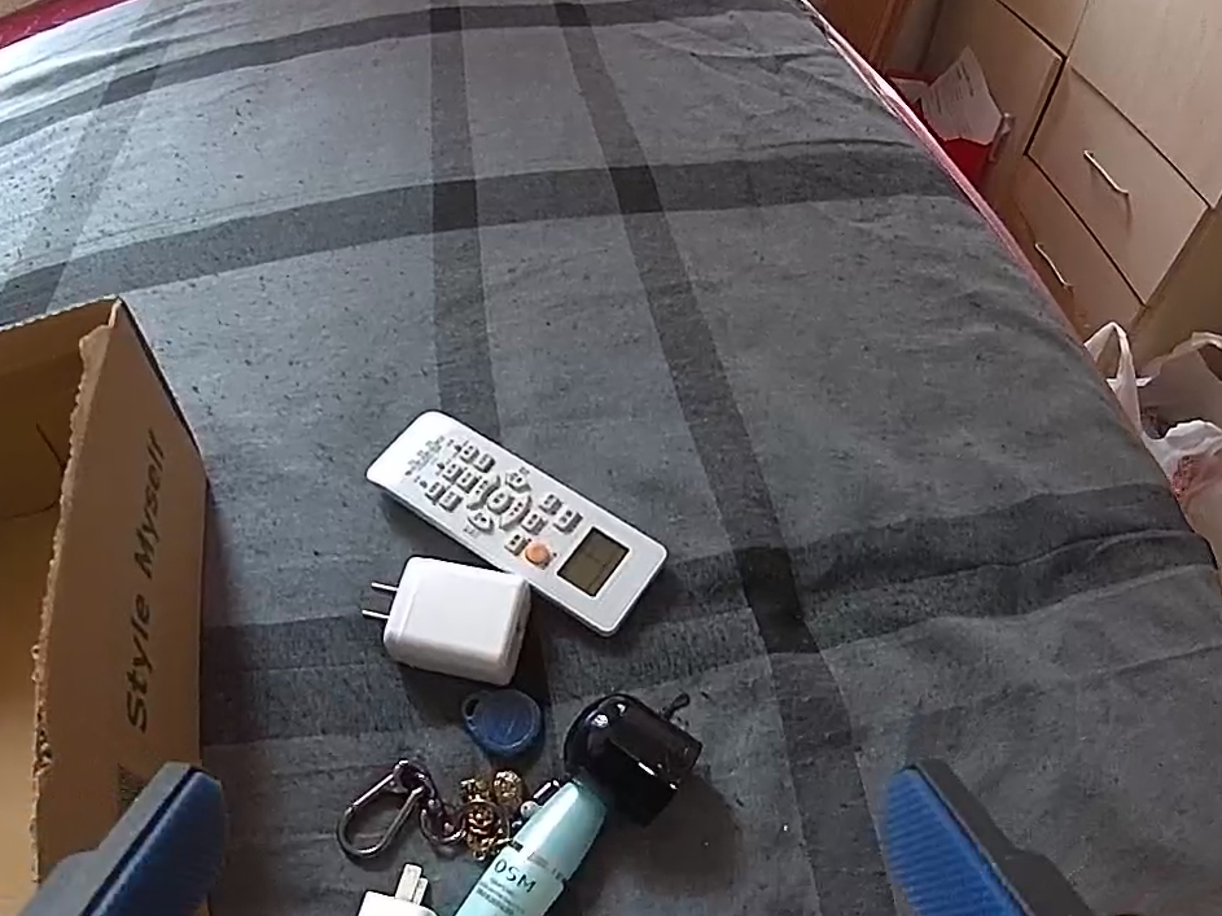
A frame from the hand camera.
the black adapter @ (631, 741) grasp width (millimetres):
44
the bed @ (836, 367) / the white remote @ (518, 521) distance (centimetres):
19.3
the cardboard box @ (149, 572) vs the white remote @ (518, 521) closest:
cardboard box
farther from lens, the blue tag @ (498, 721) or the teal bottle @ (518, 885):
blue tag
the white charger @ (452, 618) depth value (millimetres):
308
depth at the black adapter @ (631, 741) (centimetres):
26.8
